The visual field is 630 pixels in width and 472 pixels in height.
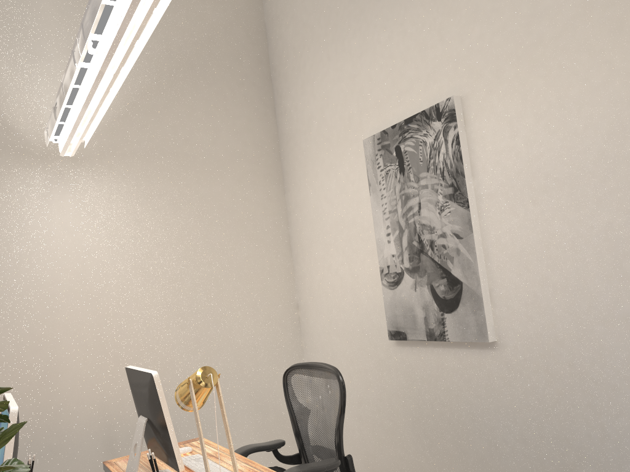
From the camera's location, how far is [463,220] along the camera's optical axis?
2611 millimetres

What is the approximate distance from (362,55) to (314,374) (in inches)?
74.3

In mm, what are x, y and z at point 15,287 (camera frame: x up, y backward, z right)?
(-247, -3137, -1725)

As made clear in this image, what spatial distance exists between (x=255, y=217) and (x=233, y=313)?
2.35ft

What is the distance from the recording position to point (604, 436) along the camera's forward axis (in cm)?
213

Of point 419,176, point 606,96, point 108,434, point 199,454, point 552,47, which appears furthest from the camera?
point 108,434

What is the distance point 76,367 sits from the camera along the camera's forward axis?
325 cm

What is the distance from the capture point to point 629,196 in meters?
2.00

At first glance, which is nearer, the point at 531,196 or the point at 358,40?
the point at 531,196

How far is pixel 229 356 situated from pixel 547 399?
2.13m

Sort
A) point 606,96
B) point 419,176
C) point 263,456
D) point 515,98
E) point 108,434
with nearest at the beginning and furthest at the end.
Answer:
point 606,96 < point 515,98 < point 419,176 < point 108,434 < point 263,456

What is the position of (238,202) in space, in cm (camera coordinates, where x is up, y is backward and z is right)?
(30, -395, -55)

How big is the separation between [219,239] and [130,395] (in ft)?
3.84

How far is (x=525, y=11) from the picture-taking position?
2318 millimetres

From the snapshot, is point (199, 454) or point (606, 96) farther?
point (199, 454)

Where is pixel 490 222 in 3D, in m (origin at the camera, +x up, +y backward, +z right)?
(0.10, -2.54, 0.82)

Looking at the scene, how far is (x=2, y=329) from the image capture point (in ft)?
10.1

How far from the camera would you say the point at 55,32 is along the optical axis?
344 centimetres

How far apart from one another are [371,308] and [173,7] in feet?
8.36

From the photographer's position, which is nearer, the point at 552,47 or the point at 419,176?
the point at 552,47

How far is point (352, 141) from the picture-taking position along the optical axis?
341 centimetres

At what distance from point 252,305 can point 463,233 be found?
5.89 ft

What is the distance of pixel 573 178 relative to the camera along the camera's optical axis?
218cm
